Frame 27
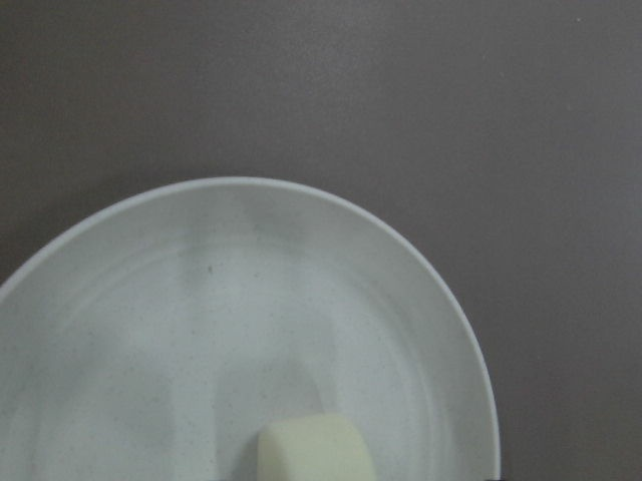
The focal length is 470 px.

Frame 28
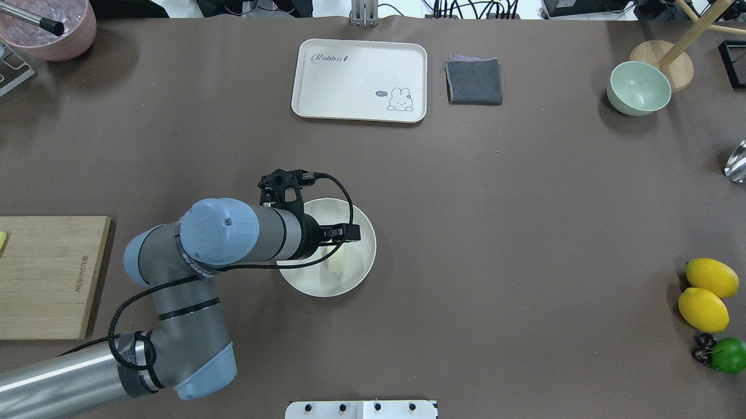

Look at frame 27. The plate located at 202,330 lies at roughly 7 inches from the camera.
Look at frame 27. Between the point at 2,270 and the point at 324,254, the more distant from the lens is the point at 324,254.
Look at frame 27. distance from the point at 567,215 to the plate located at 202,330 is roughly 8 inches
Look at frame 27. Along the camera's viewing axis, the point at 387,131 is 9 inches out.
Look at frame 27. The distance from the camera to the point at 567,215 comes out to 10 inches.
